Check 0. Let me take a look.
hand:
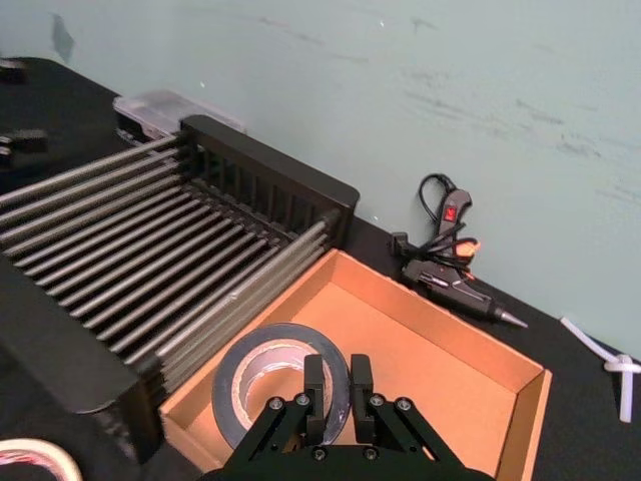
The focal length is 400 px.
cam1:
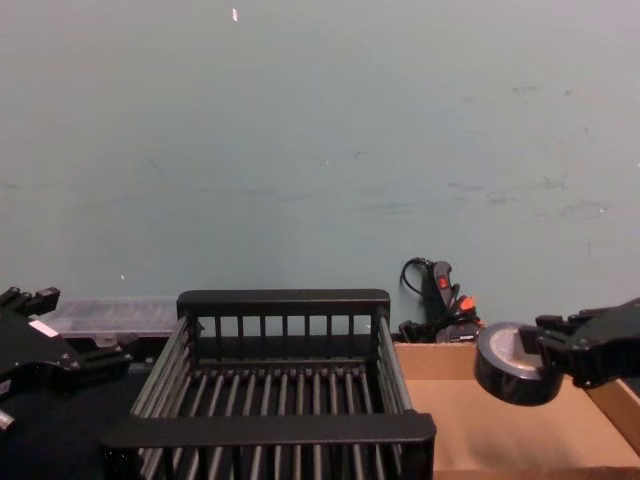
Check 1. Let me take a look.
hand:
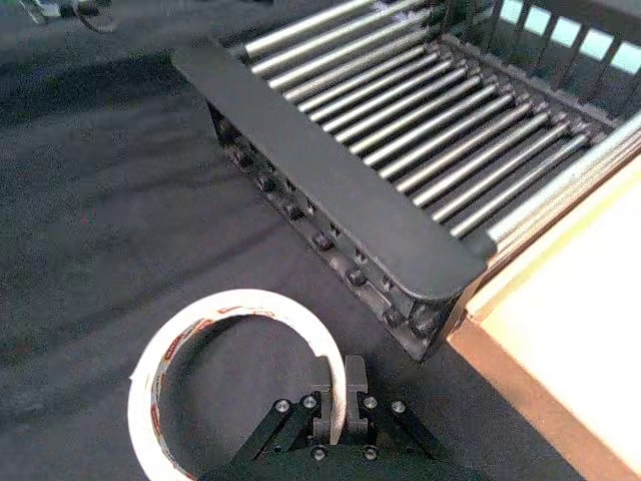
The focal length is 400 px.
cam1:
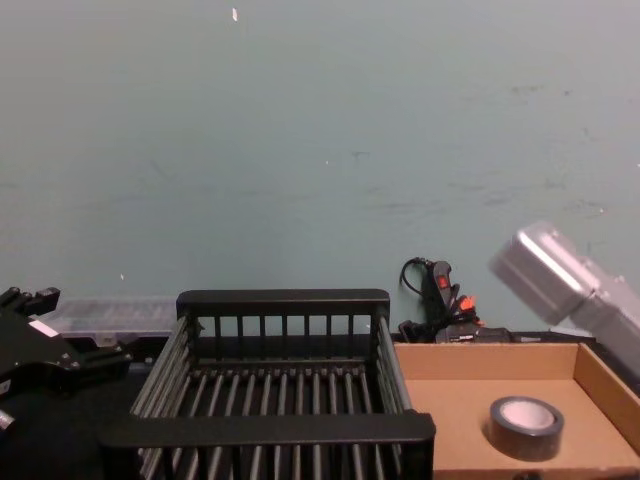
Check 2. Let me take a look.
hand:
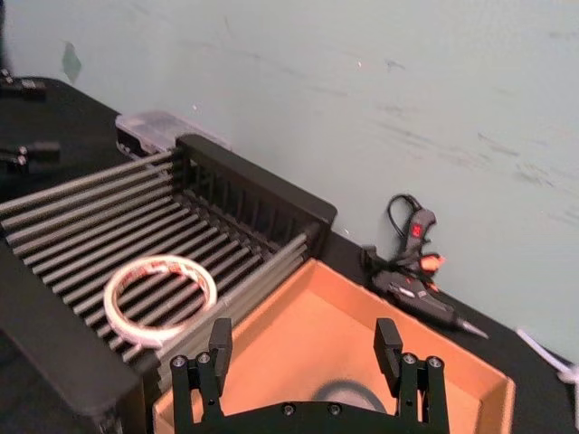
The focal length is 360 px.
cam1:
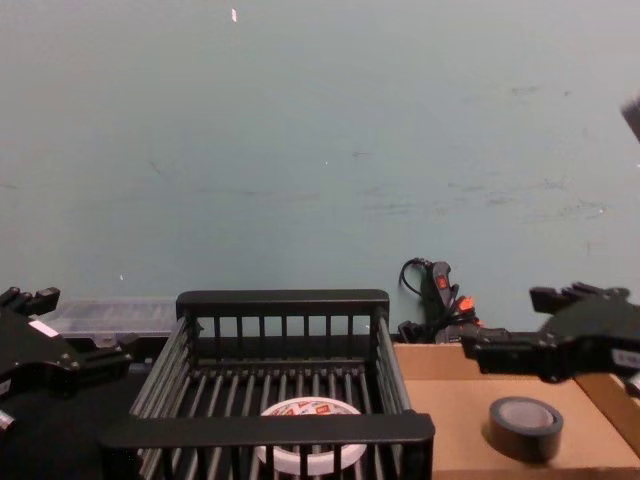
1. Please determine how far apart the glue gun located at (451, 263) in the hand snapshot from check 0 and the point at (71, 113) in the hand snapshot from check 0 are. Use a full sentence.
The vector from the glue gun located at (451, 263) in the hand snapshot from check 0 to the point at (71, 113) in the hand snapshot from check 0 has a length of 56.7 centimetres.
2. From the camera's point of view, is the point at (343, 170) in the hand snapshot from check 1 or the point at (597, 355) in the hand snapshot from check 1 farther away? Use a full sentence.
Out of the point at (597, 355) in the hand snapshot from check 1 and the point at (343, 170) in the hand snapshot from check 1, the one further from the camera is the point at (597, 355) in the hand snapshot from check 1.
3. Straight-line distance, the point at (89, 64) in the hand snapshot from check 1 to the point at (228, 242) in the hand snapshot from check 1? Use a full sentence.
In the real scene, the point at (89, 64) in the hand snapshot from check 1 and the point at (228, 242) in the hand snapshot from check 1 are separated by 29.6 centimetres, point to point.
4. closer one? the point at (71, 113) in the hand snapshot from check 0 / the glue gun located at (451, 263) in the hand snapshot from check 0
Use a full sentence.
Of the point at (71, 113) in the hand snapshot from check 0 and the glue gun located at (451, 263) in the hand snapshot from check 0, the lower depth value goes to the glue gun located at (451, 263) in the hand snapshot from check 0.
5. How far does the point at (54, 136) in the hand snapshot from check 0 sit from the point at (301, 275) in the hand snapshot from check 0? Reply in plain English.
Straight-line distance, the point at (301, 275) in the hand snapshot from check 0 to the point at (54, 136) in the hand snapshot from check 0: 41.5 centimetres.
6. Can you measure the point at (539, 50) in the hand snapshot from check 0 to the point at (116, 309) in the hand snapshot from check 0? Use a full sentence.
As the crow flies, the point at (539, 50) in the hand snapshot from check 0 to the point at (116, 309) in the hand snapshot from check 0 is 38.5 centimetres.
